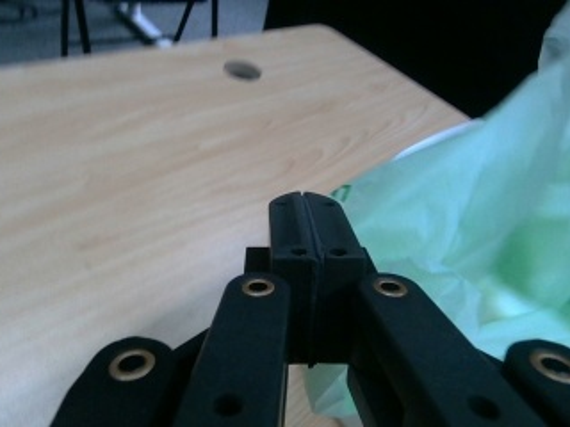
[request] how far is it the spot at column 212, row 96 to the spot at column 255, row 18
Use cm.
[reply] 197.5 cm.
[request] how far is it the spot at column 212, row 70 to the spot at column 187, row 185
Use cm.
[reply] 21.3 cm.
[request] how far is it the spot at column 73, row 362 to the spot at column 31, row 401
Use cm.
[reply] 2.7 cm.
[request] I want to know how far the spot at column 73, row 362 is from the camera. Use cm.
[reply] 21.7 cm.
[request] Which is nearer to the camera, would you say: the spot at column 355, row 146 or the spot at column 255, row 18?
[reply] The spot at column 355, row 146.
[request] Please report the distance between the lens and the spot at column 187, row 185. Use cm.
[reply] 33.3 cm.
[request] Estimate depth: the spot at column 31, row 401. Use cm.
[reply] 19.9 cm.
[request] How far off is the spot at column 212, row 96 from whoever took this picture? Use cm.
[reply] 43.8 cm.
